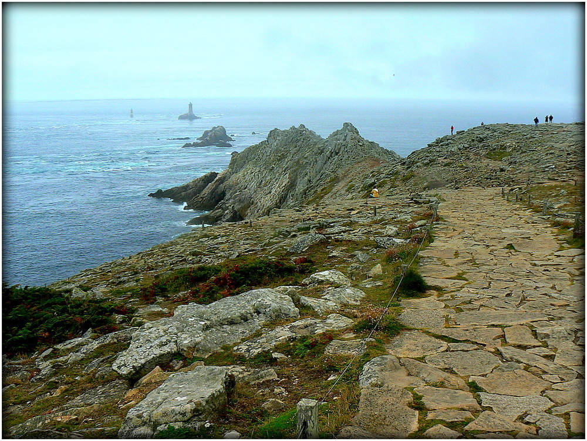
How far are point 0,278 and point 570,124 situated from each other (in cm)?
4496

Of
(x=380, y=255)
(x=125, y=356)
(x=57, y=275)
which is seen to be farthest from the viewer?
(x=57, y=275)

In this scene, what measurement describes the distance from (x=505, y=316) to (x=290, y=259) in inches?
275

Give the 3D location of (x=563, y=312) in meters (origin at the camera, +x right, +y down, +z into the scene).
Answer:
(4.90, 1.66, 7.42)

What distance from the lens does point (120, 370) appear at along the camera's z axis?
6.66 m

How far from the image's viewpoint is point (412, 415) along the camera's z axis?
15.1 feet

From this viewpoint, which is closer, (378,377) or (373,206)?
(378,377)

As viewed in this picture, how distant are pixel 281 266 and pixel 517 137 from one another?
3050 cm

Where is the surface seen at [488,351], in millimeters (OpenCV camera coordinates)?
(2934, 1973, 6160)

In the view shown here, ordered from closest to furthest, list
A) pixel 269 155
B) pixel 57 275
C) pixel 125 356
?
pixel 125 356 < pixel 57 275 < pixel 269 155

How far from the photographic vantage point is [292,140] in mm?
53125

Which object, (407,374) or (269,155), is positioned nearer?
(407,374)

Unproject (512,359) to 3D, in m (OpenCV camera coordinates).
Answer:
(3.14, 2.00, 5.87)

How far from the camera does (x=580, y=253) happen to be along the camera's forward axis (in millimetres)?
10766

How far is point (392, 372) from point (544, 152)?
29.9 meters

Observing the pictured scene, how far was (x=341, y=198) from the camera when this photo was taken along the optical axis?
102ft

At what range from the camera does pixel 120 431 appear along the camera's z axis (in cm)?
483

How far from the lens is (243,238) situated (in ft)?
60.4

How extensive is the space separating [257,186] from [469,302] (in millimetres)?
43596

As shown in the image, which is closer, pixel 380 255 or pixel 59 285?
pixel 380 255

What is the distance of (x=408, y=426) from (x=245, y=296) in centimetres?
518

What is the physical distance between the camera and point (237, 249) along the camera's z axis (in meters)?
16.5

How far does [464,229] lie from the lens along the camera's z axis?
582 inches
